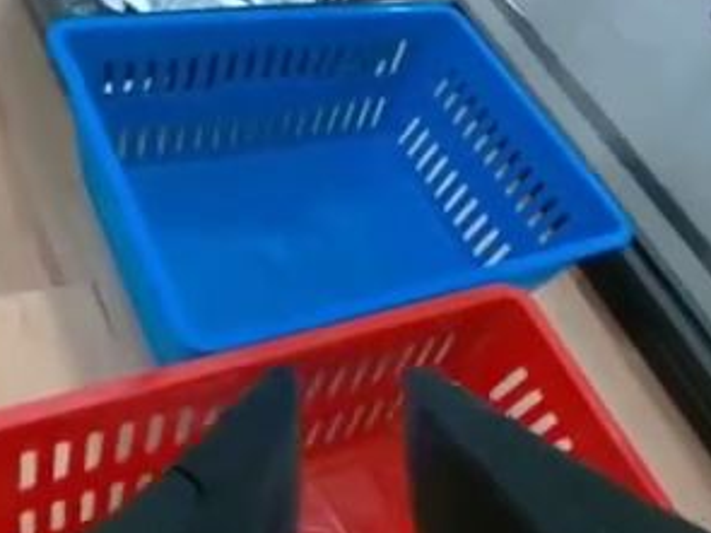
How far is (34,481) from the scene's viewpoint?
158 millimetres

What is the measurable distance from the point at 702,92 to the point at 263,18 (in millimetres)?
2497

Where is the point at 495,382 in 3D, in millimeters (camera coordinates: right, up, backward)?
(38, -32, -223)

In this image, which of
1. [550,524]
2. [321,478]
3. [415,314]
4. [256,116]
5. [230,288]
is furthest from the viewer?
[256,116]

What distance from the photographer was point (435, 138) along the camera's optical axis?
30.5cm

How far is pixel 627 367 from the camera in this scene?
299mm

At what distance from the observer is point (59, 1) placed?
0.231 meters

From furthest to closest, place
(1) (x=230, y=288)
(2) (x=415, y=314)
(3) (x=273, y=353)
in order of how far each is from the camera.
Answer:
(1) (x=230, y=288), (2) (x=415, y=314), (3) (x=273, y=353)

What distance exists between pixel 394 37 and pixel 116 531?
253mm

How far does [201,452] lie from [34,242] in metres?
0.183

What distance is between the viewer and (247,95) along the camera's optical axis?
0.887 ft

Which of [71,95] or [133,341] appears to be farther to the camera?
[133,341]

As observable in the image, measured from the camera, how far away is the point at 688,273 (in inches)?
74.01

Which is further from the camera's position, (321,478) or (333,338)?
(321,478)

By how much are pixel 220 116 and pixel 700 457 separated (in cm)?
20.5

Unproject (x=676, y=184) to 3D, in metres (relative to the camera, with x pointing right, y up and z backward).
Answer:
(0.819, 0.212, -2.100)

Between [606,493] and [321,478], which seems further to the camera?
[321,478]

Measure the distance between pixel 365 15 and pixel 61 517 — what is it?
7.53 inches

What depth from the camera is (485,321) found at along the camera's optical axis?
0.716 feet

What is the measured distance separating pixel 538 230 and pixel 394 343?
0.097 metres

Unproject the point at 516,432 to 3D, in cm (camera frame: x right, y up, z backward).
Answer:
(1.7, -1.8, -8.5)

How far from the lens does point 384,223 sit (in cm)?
29.5

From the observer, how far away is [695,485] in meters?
0.275
